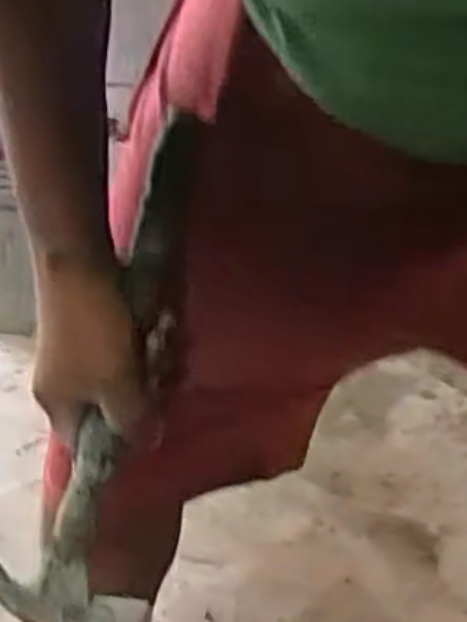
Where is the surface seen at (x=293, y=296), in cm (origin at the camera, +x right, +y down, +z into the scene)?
(4.2, -0.8, 64.7)

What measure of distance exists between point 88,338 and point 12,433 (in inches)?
39.40

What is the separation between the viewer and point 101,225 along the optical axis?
56.4 cm

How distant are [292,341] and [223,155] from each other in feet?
0.45

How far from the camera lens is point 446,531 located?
4.559ft

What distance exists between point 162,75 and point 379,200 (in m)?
0.17

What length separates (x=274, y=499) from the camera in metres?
1.33

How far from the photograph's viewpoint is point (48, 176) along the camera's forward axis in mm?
536

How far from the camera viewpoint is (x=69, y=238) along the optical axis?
54.4cm

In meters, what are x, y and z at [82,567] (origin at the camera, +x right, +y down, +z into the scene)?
(-0.097, 0.165, 0.567)

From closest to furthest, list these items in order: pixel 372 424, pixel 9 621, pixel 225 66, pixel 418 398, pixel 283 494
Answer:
pixel 225 66
pixel 9 621
pixel 283 494
pixel 372 424
pixel 418 398

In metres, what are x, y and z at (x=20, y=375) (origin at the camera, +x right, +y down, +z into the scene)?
(-0.406, 0.123, 1.708)

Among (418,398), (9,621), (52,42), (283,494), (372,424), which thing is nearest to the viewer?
(52,42)

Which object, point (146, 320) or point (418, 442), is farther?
point (418, 442)

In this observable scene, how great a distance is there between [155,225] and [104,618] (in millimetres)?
259

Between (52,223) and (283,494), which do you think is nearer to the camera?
(52,223)

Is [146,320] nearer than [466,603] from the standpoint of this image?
Yes

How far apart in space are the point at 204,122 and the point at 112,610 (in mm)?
322

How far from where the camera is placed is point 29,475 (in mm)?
1412

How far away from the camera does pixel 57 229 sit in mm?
540

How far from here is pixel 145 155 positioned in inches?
23.97

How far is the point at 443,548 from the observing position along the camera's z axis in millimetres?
1372

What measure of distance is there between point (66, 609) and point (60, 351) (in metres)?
0.17
